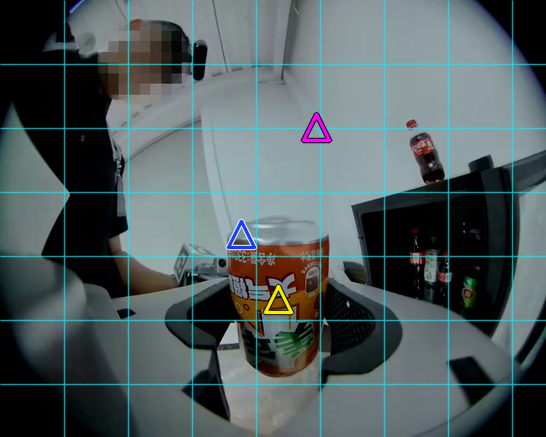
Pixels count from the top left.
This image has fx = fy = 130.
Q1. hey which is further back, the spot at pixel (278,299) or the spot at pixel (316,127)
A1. the spot at pixel (316,127)

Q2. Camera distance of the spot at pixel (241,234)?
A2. 5.3 cm

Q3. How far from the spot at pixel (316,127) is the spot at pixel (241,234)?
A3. 131.9 cm

